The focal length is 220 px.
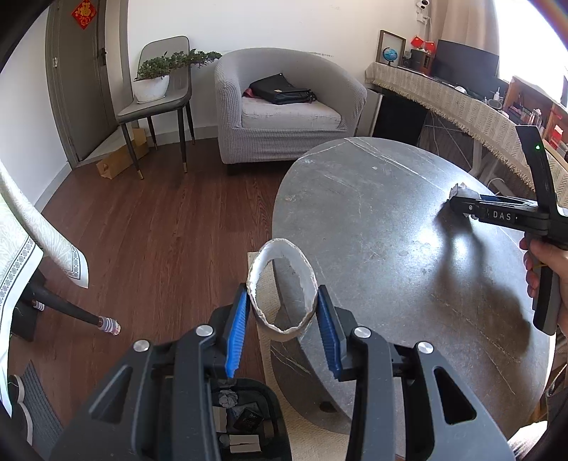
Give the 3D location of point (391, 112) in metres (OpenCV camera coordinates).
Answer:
(0.774, -0.861, 1.220)

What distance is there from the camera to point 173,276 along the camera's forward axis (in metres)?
0.702

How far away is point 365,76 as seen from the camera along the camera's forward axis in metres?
1.238

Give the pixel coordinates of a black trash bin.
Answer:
(265, 387)

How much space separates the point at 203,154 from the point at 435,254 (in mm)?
1401

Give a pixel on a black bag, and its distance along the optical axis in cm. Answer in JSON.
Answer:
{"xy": [280, 89], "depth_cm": 99.0}

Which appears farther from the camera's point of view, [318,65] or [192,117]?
[192,117]

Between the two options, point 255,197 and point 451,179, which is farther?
point 255,197

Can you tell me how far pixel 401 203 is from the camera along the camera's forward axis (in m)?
0.214

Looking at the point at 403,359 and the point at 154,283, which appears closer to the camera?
the point at 403,359

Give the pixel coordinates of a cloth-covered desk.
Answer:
(462, 103)

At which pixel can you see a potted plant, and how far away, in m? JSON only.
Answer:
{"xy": [153, 85], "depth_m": 0.796}

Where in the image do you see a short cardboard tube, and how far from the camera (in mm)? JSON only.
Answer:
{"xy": [284, 248], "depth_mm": 133}

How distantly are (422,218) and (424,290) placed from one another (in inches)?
3.67

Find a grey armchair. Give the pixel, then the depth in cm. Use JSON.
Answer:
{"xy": [284, 106], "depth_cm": 92.3}

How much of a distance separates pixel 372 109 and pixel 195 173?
125.9 cm

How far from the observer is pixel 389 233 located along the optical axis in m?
0.180

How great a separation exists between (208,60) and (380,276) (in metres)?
1.360

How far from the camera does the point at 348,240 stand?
171 millimetres

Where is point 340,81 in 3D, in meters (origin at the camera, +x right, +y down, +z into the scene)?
(0.295, -0.769, 0.861)

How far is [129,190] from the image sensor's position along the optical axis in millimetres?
1019

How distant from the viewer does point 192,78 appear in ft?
3.467

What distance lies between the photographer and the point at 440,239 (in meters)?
0.181
